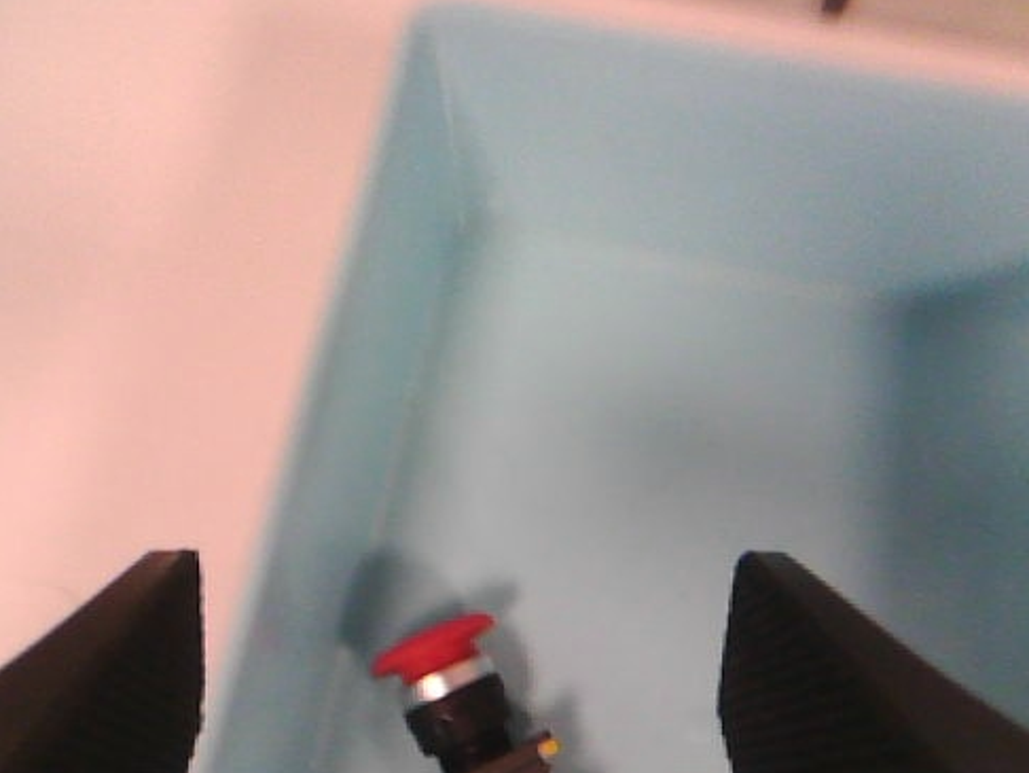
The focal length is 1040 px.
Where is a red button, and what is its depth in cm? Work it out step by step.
Location: (439, 644)
Opposite edges: (375, 674), (494, 624)
Apparent size = sqrt((494 - 375)^2 + (674 - 624)^2) = 129 px
True size: about 3.7 cm
Distance = focal length * true size / apparent size = 1040 * 3.7 / 129 = 29.8 cm
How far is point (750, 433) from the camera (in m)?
0.351
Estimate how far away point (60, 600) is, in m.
0.337
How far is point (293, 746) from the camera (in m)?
0.285
